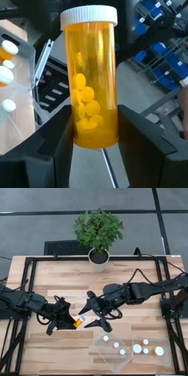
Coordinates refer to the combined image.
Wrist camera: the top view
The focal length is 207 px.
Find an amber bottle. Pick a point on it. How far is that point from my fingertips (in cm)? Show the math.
Where the fingertips would meet: at (93, 114), depth: about 11.0 cm
Amber bottle: at (90, 76), depth: about 9.7 cm
Forward = object depth - fingertip depth = 9.7 - 11.0 = -1.3 cm
Right of the fingertips: about -0.3 cm
Down from the fingertips: about -2.0 cm
Distance = sqrt(forward^2 + right^2 + down^2) = sqrt((-1.3)^2 + (-0.3)^2 + (-2.0)^2) = 2.4 cm
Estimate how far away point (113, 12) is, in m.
0.096
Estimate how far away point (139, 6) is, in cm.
502.8
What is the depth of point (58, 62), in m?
0.811
